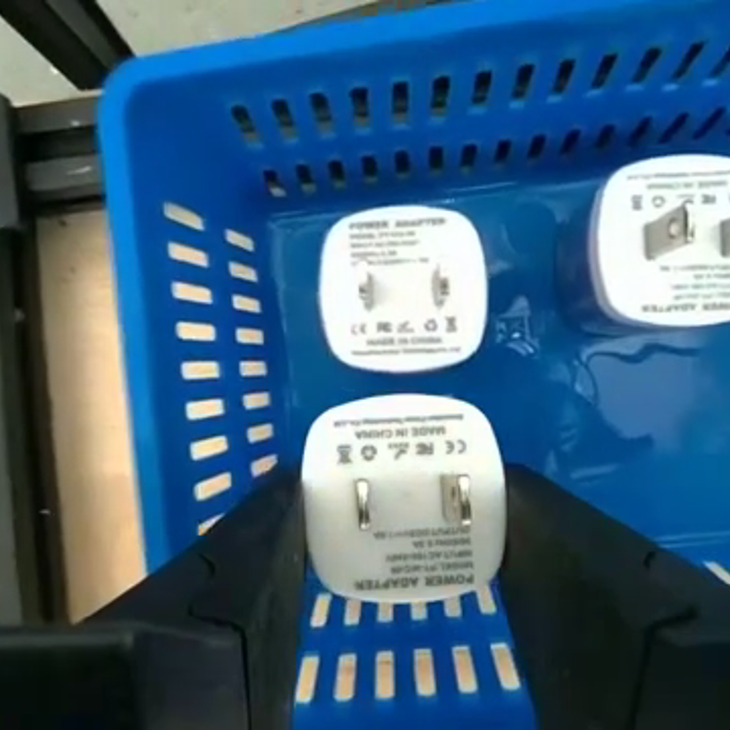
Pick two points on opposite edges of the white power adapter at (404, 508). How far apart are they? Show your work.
Actual size ≈ 3.0 cm
Edges: (404, 396), (404, 603)
Apparent size = 603 - 396 = 207 px
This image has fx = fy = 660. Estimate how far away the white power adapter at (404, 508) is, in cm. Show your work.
Distance from the camera = focal length × actual size / apparent size = 660 × 3.0 / 207 = 9.6 cm
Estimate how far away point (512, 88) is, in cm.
11.3
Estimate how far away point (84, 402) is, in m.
0.16
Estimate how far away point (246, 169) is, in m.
0.13
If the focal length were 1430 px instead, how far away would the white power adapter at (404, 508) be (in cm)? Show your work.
Distance from the camera = focal length × actual size / apparent size = 1430 × 3.0 / 207 = 20.7 cm
